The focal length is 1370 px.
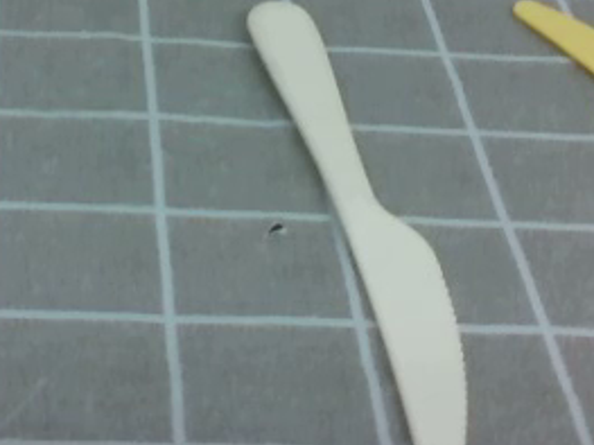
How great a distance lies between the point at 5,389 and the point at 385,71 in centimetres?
17.9

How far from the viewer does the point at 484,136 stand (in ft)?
1.410

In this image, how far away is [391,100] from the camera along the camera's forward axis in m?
0.435

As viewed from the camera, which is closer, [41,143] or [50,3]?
[41,143]

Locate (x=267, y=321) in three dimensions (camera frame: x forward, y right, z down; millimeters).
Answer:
(357, -8, 26)

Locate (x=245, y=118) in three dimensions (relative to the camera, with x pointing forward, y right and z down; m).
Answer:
(0.415, -0.016, -0.032)

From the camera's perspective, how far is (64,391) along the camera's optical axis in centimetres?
32.8

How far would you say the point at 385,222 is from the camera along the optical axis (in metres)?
0.389

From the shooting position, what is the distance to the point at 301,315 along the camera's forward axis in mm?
361

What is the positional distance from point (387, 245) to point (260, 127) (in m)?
0.059

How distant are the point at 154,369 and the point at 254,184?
0.077 meters

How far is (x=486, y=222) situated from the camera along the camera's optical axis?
1.316ft

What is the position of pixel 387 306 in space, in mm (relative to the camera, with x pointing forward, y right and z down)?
(365, 23, 22)

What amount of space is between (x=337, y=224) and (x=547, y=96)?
102 mm

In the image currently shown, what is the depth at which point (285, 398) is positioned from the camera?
0.340 m

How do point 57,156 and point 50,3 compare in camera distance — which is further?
point 50,3

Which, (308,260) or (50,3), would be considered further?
(50,3)

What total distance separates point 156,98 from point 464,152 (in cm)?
9.4

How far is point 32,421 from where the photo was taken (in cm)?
32.0

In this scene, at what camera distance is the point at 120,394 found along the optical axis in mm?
331

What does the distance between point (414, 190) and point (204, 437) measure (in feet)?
0.373
